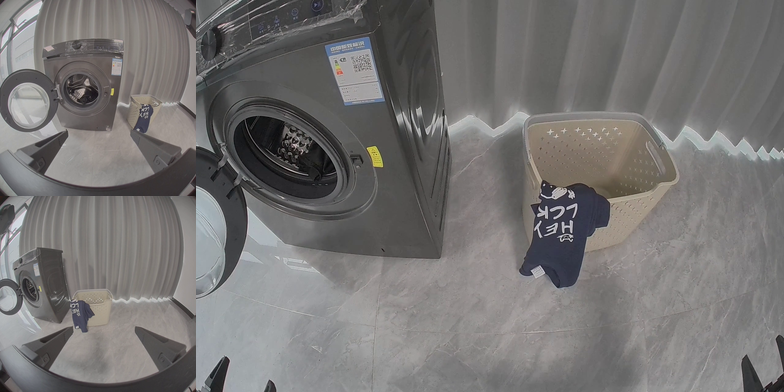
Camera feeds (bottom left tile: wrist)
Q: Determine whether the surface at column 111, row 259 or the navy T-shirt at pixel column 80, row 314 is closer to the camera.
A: the navy T-shirt at pixel column 80, row 314
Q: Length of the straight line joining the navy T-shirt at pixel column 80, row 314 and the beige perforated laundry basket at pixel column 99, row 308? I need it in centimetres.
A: roughly 18.2 cm
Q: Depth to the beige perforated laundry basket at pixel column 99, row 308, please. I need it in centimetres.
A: roughly 59.9 cm
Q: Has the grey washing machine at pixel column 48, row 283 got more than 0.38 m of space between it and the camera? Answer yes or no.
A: yes
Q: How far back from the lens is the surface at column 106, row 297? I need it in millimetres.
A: roughly 805 mm
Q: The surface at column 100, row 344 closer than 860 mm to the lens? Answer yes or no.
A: yes
